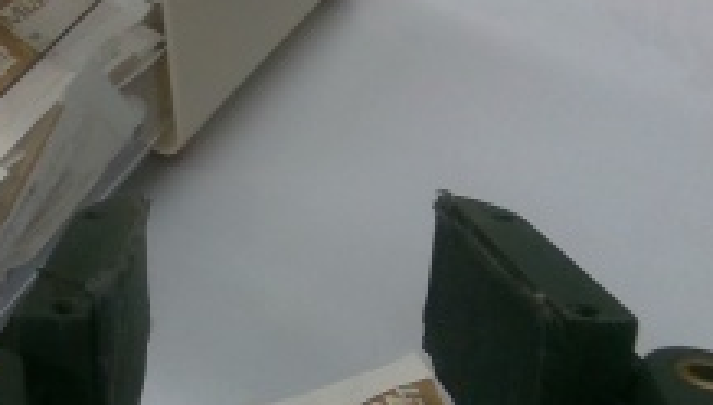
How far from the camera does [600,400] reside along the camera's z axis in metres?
0.078

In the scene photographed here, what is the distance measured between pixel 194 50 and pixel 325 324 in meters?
0.084

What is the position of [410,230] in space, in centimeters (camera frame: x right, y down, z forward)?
(1.5, 0.8, 22.4)

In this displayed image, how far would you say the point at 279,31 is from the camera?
0.244 meters

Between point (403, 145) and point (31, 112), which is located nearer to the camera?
point (31, 112)

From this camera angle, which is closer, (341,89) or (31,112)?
(31,112)

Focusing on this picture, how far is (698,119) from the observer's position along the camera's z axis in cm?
27.5

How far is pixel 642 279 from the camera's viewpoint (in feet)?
0.728

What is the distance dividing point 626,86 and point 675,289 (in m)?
0.092

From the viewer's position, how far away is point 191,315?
19.3 centimetres

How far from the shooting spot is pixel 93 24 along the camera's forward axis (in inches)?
7.43

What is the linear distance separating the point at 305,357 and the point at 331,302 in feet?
0.064

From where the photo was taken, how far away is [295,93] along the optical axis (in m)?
0.262

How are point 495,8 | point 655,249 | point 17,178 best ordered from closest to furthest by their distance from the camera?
point 17,178, point 655,249, point 495,8

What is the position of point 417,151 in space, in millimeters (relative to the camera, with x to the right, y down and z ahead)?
(19, -17, 247)

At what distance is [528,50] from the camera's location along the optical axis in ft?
0.962

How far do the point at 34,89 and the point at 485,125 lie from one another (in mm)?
155

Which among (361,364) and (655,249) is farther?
(655,249)

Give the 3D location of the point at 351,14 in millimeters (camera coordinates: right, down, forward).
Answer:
(-3, -78, 300)

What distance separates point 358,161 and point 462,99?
52 millimetres

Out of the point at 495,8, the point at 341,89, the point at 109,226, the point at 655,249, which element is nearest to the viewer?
the point at 109,226

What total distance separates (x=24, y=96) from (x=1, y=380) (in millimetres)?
123

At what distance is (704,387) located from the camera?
7.2cm
